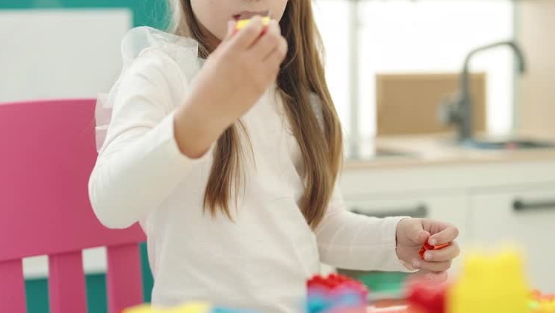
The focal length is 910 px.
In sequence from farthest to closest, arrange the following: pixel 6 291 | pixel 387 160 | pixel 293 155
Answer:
pixel 387 160
pixel 293 155
pixel 6 291

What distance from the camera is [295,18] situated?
130 centimetres

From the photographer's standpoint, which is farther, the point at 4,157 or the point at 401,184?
the point at 401,184

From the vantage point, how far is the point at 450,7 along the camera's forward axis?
3.22 m

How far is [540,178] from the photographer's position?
2.61 metres

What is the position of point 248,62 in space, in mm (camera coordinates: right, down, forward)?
(-24, -79, 756)

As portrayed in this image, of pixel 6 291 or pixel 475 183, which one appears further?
pixel 475 183

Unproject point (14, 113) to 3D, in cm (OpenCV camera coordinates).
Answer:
(-32, -5, 109)

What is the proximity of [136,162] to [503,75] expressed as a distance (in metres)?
2.68

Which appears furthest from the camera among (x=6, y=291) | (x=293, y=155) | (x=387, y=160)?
(x=387, y=160)

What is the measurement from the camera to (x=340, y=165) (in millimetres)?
1323

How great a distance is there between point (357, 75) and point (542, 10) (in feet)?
2.33

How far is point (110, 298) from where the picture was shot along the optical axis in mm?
1156

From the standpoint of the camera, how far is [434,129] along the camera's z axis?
3143mm

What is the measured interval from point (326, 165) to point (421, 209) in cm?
124

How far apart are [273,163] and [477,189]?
1.44 metres

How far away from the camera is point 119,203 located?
901mm

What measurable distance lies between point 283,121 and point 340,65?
1833mm

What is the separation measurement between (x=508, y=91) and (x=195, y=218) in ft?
7.99

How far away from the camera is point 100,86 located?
6.35ft

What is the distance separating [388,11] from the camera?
3.13 meters

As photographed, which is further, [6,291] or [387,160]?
[387,160]

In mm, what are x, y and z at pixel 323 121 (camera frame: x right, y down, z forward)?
(66, -50, 1293)
